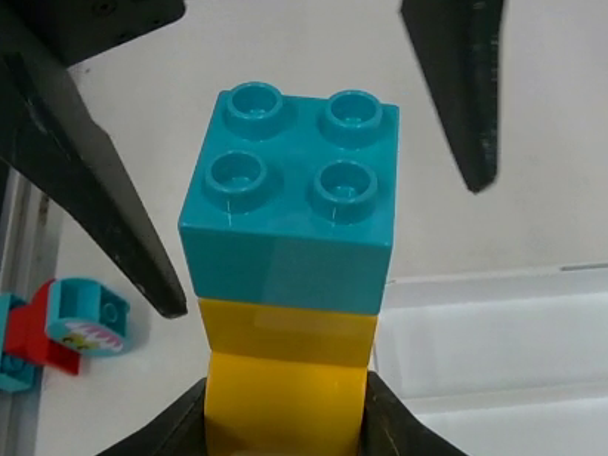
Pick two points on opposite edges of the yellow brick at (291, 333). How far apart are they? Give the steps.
Real size ≈ 3.1 cm
Endpoints: (205, 325), (371, 342)
Size in the image = sqrt((371 - 205)^2 + (342 - 325)^2) = 167 px
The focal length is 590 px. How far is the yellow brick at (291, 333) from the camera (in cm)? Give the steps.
Depth = focal length * real size / size in the image = 590 * 3.1 / 167 = 11.0 cm
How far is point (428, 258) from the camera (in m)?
0.455
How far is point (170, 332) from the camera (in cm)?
42.9
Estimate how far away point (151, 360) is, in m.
0.419
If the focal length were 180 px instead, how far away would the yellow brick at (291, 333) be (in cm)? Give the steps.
Depth = focal length * real size / size in the image = 180 * 3.1 / 167 = 3.3 cm
